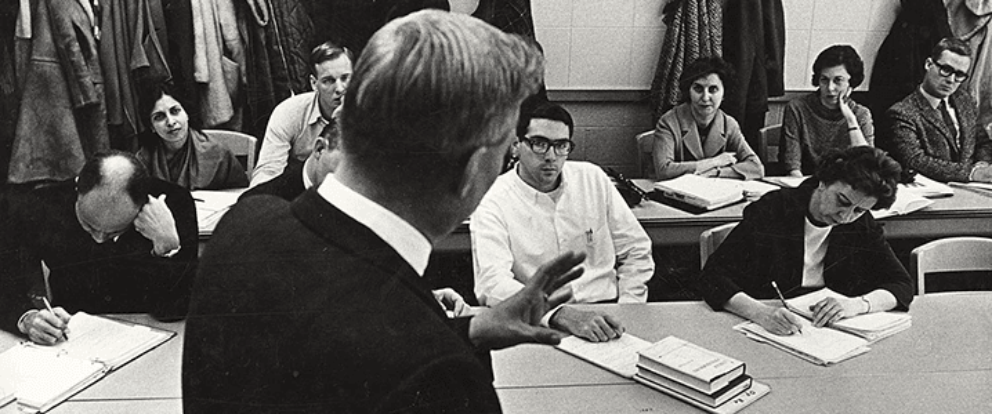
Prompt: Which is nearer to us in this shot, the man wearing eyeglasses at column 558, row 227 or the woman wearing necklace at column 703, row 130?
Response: The man wearing eyeglasses

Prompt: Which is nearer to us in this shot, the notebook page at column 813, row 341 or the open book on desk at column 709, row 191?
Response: The notebook page

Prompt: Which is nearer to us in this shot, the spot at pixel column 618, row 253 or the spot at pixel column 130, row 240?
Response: The spot at pixel column 130, row 240

